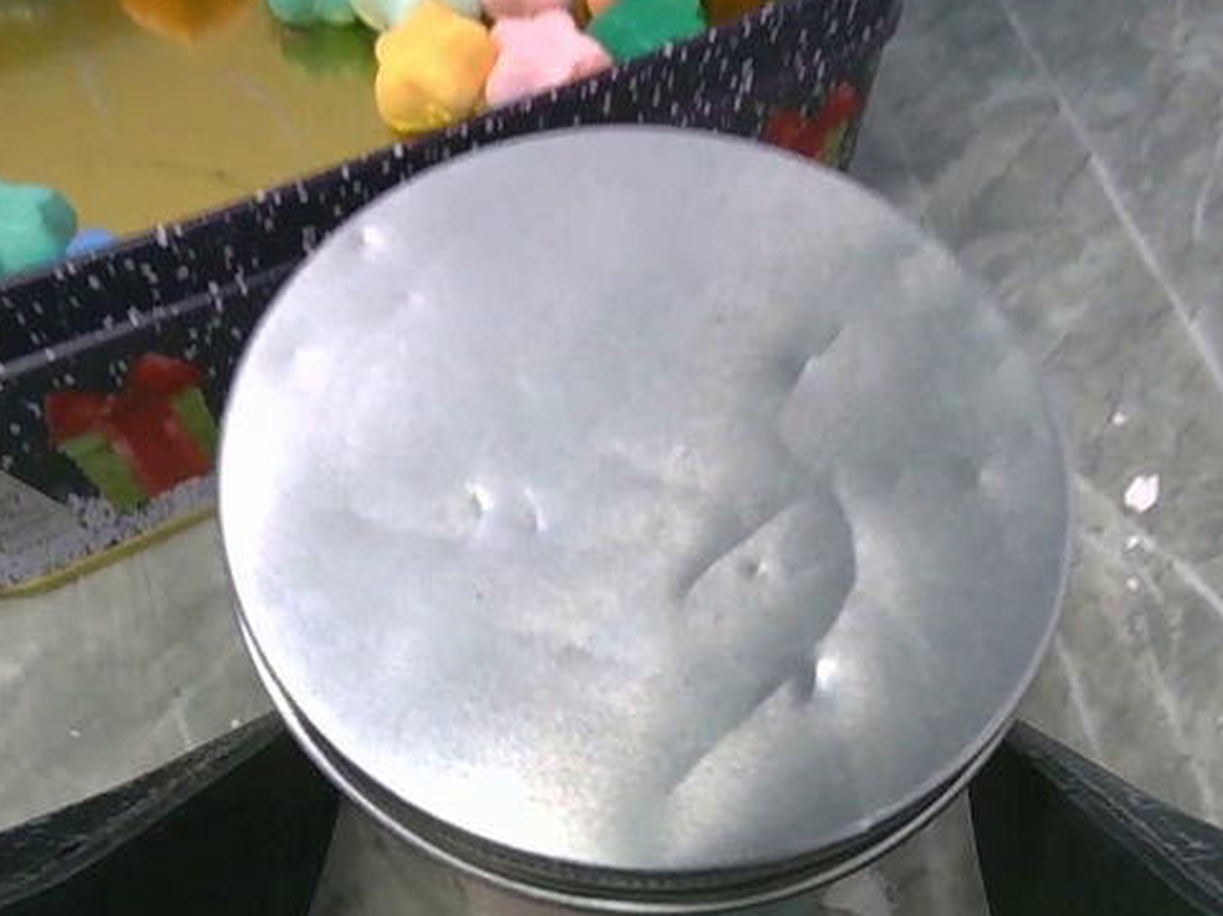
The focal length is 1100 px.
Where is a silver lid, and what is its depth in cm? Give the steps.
Location: (647, 494)
Opposite edges: (219, 467), (1067, 544)
Apparent size = √((1067 - 219)² + (544 - 467)²) = 851 px
Physical size ≈ 7.9 cm
Distance from the camera = focal length × physical size / apparent size = 1100 × 7.9 / 851 = 10.2 cm
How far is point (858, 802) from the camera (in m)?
0.092
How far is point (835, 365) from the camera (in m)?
0.110
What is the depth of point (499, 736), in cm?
9.1
